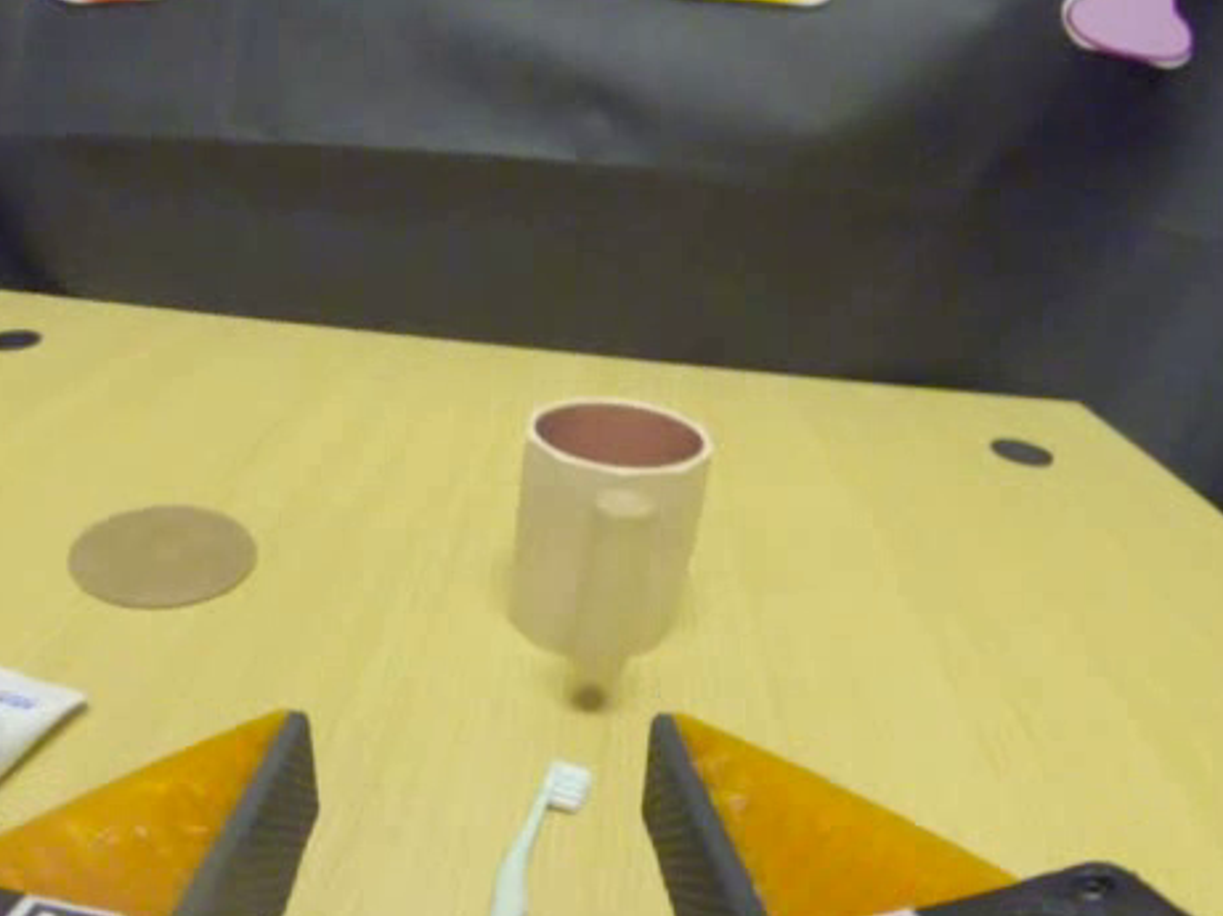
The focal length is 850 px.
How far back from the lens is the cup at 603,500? approximately 26.5 centimeters
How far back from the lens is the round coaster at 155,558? approximately 35.8 centimeters
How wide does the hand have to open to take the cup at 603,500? approximately 6.7 centimeters
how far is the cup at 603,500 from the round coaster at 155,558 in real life approximately 22.0 centimeters
